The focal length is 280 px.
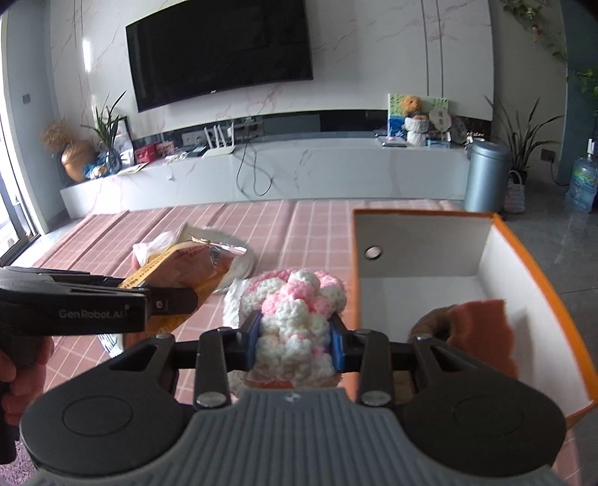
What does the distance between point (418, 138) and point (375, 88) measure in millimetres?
391

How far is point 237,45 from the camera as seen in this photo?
1.258m

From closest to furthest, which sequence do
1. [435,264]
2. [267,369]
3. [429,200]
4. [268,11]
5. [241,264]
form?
1. [267,369]
2. [435,264]
3. [241,264]
4. [429,200]
5. [268,11]

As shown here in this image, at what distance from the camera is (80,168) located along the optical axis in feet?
5.666

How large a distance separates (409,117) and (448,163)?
344mm

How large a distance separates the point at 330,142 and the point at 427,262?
1352mm

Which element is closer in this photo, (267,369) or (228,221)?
(267,369)

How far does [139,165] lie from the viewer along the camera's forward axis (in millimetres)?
1757

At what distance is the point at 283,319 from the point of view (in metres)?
0.118

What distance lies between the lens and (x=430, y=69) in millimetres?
1271

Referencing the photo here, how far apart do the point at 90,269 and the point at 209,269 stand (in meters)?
0.516

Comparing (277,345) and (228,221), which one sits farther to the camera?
(228,221)

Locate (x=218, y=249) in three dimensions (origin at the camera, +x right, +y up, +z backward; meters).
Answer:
(-0.052, 0.002, -0.184)

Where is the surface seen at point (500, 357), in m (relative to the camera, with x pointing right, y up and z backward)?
(0.196, -0.101, -0.200)

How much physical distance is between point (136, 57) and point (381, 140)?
66.54 inches

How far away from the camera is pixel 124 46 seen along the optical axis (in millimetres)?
1314

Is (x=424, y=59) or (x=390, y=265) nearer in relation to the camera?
(x=390, y=265)

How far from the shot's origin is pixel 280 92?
59.21 inches

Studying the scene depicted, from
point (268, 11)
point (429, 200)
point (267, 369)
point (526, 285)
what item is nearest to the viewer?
point (267, 369)

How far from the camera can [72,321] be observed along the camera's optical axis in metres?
0.087

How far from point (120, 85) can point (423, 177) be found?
217.3 centimetres

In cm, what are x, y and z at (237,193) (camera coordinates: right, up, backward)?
(-35.5, 35.7, -165.3)

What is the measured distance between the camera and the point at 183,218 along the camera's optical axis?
657 millimetres
